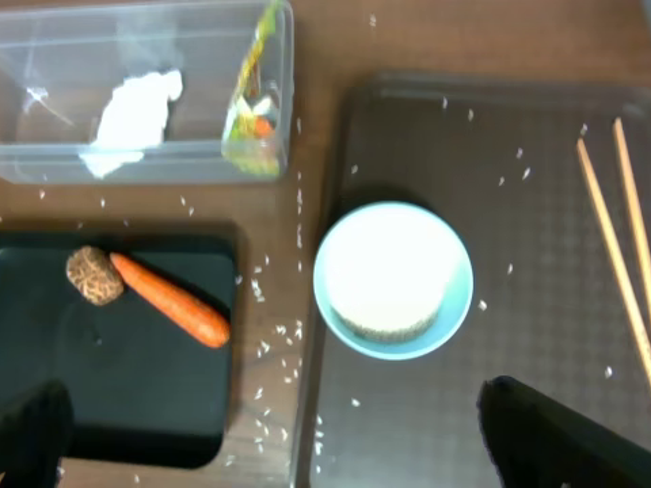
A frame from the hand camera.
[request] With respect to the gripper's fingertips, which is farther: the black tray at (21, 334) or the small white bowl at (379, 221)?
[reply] black tray
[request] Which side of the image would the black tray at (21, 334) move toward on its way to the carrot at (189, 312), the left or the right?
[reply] right
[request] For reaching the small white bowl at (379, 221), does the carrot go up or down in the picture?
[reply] up
